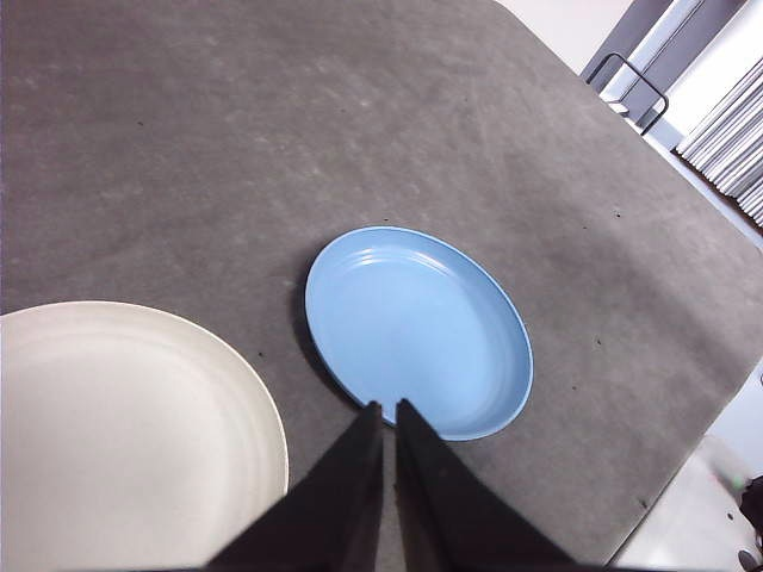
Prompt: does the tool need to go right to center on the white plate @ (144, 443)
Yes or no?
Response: no

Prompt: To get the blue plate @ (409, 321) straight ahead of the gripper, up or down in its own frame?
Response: down

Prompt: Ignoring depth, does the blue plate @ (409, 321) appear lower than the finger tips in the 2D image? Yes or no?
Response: no

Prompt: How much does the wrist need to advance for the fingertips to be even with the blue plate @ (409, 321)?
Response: 30.6 centimeters

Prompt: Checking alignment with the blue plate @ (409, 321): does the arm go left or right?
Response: right

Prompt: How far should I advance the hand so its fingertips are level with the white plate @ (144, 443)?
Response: 15.7 centimeters

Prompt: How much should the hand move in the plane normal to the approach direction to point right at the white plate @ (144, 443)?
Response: 14.3 centimeters to the left / 12.4 centimeters down

